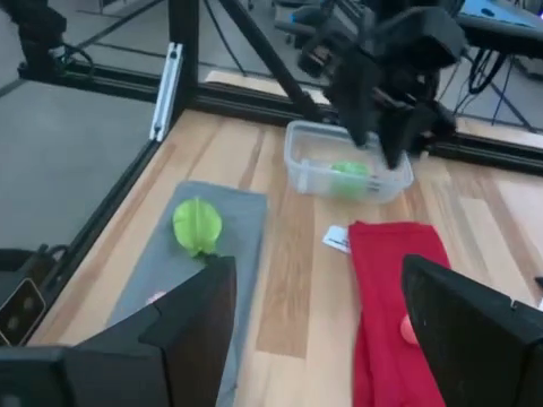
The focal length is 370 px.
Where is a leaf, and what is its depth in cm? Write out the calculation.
Pixel: (197, 218)
Endpoints: (174, 229), (220, 223)
Apparent span = sqrt((220 - 174)^2 + (229 - 223)^2) = 46 px
Physical span: about 4.7 cm
Depth = focal length * physical span / apparent span = 370 * 4.7 / 46 = 37.8 cm
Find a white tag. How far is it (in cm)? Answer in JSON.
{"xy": [335, 239], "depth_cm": 44.6}
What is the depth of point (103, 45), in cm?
295.8
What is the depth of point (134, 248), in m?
0.387
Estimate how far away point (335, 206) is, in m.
0.494
